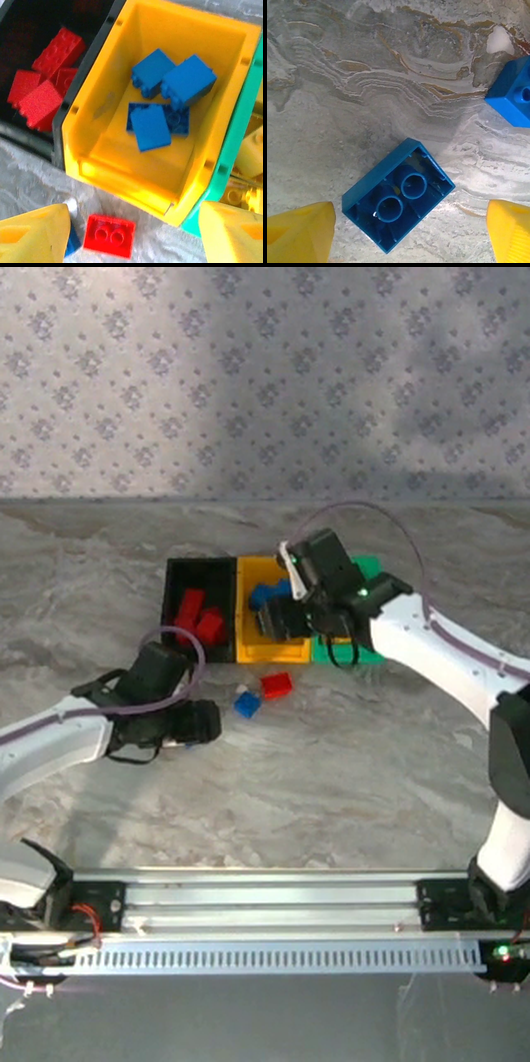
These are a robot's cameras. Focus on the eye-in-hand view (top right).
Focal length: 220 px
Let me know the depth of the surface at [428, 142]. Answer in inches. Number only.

5.1

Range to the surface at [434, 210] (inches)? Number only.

5.3

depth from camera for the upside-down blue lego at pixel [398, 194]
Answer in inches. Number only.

4.5

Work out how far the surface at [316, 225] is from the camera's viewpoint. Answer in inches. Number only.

3.1

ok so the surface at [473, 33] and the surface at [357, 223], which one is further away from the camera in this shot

surface at [473, 33]

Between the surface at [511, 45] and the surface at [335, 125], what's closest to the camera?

surface at [335, 125]

